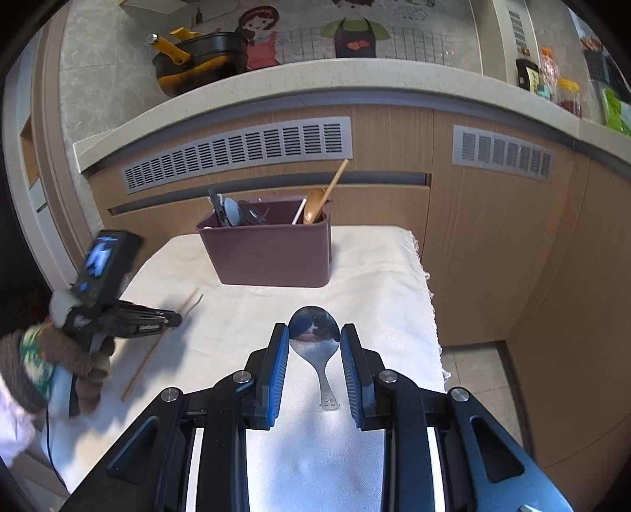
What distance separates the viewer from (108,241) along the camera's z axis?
18.1 cm

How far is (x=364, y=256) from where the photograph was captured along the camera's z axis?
0.385 metres

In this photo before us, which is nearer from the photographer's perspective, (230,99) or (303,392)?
(303,392)

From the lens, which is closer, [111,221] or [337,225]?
[337,225]

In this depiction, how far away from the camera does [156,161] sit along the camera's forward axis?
442 millimetres

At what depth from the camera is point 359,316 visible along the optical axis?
28.6cm

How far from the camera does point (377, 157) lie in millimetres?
396

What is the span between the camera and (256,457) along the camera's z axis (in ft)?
0.533

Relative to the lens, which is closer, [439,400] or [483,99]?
[439,400]

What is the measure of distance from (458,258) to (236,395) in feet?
1.811

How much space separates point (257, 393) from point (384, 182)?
442mm

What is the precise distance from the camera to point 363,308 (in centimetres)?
29.5

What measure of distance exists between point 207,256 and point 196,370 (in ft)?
0.844

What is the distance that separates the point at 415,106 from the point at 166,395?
1.552ft

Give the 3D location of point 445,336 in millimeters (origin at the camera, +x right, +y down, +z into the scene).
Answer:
(406, 212, 651)

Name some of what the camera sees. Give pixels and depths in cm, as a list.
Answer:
- chopstick [140,371]: 23.6 cm
- worktop [394,275]: 33.2 cm
- metal spoon [315,334]: 11.4 cm
- dark maroon bin [272,256]: 32.0 cm
- wooden spoon [319,204]: 32.3 cm

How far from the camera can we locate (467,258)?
1.578 feet

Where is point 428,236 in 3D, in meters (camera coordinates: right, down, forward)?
(0.239, -0.066, 0.468)
